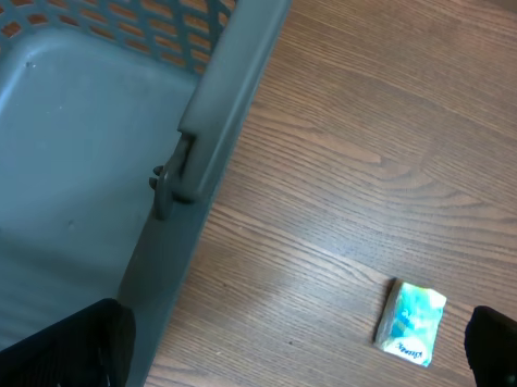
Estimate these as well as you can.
Is the grey basket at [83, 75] to your left, gripper-wise? Yes or no?
yes
Where is the green packet left-right relative to the gripper fingers, and how far? No need to be exact.
From here, 12 centimetres to the right.
